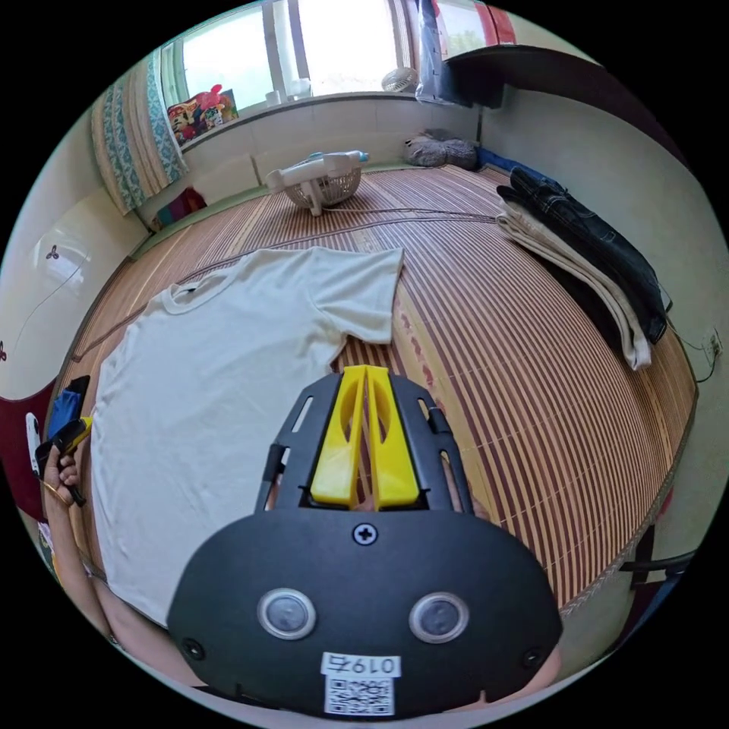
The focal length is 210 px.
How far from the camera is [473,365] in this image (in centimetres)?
24.9

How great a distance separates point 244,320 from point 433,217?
52.9cm

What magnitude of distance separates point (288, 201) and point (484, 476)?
110.6 cm

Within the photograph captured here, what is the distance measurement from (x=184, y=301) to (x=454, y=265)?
1.883 feet

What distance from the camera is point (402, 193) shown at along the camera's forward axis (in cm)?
61.2

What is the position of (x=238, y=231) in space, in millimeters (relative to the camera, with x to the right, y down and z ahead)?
(-445, -487, 567)

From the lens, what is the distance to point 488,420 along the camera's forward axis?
0.216 meters

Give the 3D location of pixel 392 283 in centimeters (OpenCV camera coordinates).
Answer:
(4.1, -14.1, 32.0)

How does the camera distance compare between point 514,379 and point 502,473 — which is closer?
point 502,473

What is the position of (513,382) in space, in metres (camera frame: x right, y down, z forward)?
(0.184, 0.012, 0.232)

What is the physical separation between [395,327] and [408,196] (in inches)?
25.25

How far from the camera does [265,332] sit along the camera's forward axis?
0.296m

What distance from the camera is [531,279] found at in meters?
0.326

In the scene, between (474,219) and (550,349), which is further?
(474,219)

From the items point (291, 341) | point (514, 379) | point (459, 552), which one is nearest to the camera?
point (459, 552)

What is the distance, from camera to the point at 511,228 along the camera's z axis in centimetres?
38.0

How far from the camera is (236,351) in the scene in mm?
283

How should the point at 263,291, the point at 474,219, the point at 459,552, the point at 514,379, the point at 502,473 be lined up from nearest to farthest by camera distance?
the point at 459,552 < the point at 502,473 < the point at 514,379 < the point at 263,291 < the point at 474,219

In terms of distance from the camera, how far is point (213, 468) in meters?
0.208

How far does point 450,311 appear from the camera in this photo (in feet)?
0.962

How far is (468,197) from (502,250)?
17.12 inches

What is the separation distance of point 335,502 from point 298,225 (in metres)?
0.703
